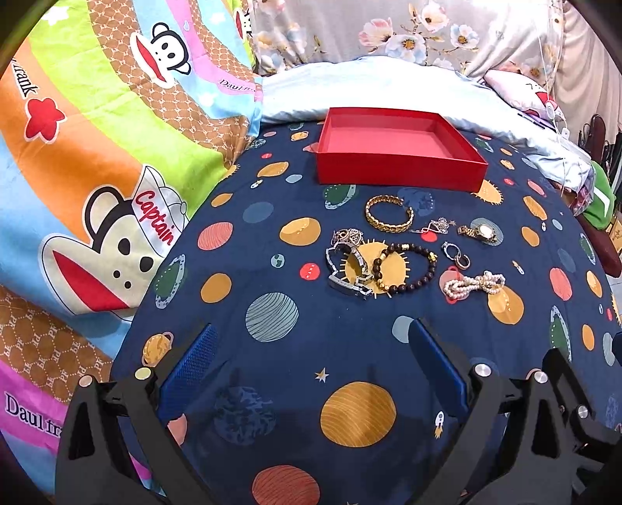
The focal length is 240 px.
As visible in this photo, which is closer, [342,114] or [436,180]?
[436,180]

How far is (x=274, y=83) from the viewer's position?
75.7cm

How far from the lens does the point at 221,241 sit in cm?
27.3

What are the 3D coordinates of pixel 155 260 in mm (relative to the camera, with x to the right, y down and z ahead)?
(-203, 10, 266)

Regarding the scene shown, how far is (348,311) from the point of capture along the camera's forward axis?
20.0cm

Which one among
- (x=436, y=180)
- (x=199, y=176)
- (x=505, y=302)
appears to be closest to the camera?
(x=505, y=302)

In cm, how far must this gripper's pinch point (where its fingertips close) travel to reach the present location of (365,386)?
8.2

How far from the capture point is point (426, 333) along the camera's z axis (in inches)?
3.69

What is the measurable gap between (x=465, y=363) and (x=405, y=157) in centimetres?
26.2

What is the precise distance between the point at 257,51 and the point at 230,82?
1.862ft

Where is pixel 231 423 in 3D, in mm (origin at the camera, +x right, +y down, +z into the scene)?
(-62, 132, 143)

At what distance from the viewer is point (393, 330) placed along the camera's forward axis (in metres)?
0.18

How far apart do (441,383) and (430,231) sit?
8.25 inches

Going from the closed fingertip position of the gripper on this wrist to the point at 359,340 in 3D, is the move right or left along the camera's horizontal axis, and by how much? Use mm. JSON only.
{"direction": "right", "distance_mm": 39}

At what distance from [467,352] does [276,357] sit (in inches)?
6.33

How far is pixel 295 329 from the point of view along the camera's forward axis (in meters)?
0.19

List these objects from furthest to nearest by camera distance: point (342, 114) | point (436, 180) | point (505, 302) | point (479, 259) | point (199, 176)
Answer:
point (342, 114), point (199, 176), point (436, 180), point (479, 259), point (505, 302)

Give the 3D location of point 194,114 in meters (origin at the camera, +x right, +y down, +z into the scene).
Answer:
(-0.235, -0.277, 0.382)

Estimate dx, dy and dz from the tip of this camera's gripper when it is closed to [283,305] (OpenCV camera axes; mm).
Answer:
(-24, 13, 79)

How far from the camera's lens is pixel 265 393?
159 millimetres

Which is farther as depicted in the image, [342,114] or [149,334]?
[342,114]

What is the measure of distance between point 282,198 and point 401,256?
0.565ft

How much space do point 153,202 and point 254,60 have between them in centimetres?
97.3

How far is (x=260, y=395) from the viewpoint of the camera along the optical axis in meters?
0.16

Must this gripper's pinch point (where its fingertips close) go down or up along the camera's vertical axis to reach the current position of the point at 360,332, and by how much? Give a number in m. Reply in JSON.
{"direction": "down", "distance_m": 0.031}

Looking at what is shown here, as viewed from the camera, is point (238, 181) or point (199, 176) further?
point (238, 181)

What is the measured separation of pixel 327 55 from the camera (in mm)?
935
